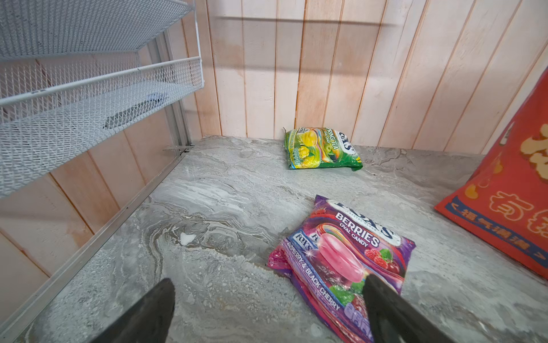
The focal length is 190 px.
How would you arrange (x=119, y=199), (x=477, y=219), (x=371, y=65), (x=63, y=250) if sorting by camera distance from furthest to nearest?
1. (x=371, y=65)
2. (x=119, y=199)
3. (x=63, y=250)
4. (x=477, y=219)

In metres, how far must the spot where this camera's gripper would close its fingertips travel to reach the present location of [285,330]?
0.117

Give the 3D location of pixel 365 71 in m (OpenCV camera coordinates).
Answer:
(0.199, -0.202, 0.394)

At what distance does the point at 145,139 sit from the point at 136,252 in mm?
251

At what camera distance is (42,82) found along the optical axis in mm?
227

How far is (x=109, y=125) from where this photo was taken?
0.199m

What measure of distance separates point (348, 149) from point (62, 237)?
0.484 metres

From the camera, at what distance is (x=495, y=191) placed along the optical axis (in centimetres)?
21.6

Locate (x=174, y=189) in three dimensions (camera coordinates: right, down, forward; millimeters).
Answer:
(-164, 20, 334)

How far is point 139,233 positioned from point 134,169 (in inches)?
6.94

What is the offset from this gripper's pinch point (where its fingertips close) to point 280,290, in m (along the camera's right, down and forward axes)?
(0.013, 0.062, 0.111)

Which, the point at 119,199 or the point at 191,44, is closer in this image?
the point at 119,199

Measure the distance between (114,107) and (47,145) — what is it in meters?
0.080

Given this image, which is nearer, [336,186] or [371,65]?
[336,186]

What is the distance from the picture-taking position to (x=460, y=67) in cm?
37.0

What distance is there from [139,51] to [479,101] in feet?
2.197

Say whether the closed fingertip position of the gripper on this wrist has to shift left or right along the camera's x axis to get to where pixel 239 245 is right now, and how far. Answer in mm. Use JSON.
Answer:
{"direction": "left", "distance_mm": 37}

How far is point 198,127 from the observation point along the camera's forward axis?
503mm

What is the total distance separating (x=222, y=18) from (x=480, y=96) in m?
0.537

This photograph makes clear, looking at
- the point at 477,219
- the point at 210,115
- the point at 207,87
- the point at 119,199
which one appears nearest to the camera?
the point at 477,219

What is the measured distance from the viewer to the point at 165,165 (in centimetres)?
47.0

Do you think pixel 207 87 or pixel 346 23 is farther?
pixel 207 87

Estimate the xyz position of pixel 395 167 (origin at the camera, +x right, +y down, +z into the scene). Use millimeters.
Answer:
(262, -19, 396)

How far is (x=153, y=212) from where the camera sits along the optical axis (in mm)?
290

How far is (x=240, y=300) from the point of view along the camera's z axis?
197mm

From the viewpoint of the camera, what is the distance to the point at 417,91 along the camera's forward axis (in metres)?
0.399

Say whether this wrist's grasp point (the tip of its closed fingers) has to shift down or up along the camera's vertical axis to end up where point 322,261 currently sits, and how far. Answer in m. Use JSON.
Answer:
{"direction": "down", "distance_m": 0.028}
